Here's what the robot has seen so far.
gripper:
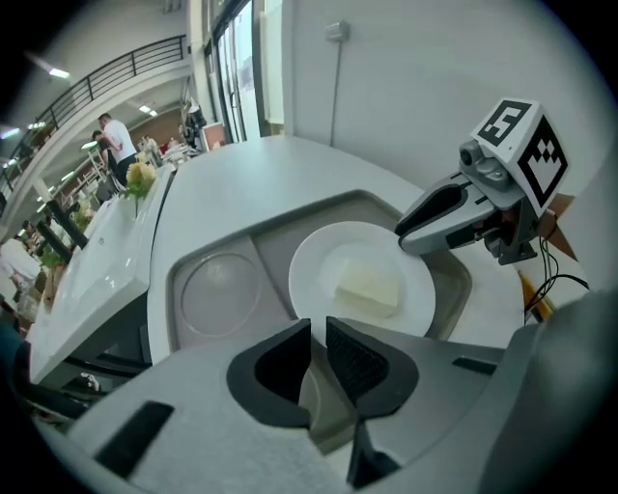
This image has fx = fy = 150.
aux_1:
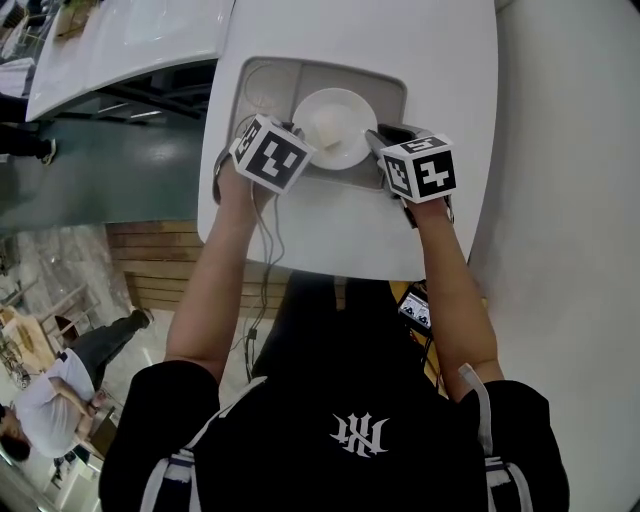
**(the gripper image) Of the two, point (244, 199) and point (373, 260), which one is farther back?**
point (244, 199)

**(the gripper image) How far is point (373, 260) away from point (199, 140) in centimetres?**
411.1

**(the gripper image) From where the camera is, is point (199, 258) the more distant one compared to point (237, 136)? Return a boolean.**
false

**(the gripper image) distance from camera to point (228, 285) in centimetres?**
14.0

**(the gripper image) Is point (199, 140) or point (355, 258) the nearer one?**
point (355, 258)

